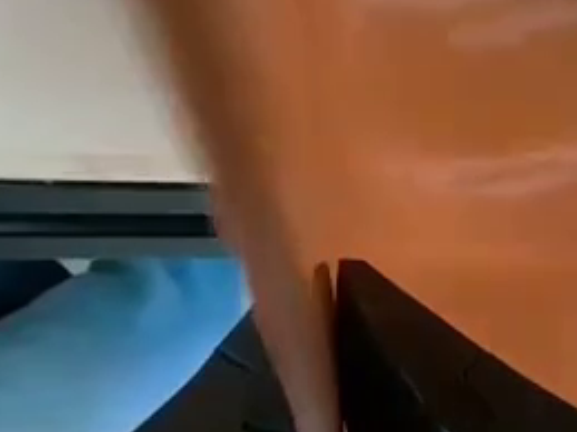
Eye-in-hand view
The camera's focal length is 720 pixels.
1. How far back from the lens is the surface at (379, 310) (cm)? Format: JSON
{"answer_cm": 8.7}
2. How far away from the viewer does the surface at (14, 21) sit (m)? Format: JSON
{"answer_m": 0.129}
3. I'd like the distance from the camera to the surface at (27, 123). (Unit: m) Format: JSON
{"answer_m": 0.141}
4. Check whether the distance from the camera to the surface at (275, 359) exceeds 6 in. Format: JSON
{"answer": false}
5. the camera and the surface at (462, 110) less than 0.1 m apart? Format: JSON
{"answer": false}
